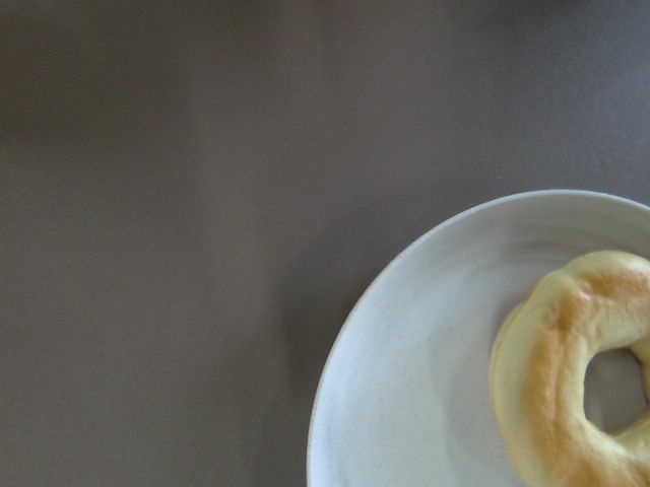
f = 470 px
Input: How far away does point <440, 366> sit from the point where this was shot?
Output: 7.9 inches
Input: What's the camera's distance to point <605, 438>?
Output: 7.2 inches
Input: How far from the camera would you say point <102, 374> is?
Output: 7.4 inches
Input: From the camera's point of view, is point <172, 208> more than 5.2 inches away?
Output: Yes
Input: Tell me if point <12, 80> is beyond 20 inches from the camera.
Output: No
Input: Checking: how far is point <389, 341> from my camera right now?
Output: 7.7 inches
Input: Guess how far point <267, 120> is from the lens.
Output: 8.1 inches
